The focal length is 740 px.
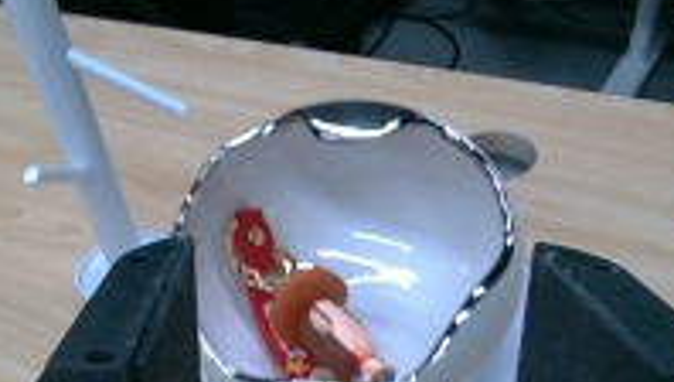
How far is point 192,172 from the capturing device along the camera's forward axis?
1.561 feet

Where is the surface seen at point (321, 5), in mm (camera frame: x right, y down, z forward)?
(-38, -424, 1768)

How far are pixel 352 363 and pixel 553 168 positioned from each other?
0.213m

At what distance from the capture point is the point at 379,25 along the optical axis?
1.988 m

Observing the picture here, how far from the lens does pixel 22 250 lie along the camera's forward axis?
432 mm

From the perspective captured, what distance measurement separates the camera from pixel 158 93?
1.061ft

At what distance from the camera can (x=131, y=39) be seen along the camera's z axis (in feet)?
2.078

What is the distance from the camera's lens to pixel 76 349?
73mm

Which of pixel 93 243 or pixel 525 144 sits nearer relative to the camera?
pixel 93 243

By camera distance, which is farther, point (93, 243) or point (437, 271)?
point (93, 243)

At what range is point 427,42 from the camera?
1.890 meters

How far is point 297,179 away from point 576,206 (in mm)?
165

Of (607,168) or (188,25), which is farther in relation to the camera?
(188,25)

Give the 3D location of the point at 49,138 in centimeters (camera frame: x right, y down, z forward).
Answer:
(-20.6, -3.7, 52.5)

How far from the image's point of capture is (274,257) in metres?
0.335

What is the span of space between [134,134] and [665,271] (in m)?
0.346

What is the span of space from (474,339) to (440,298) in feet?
0.211
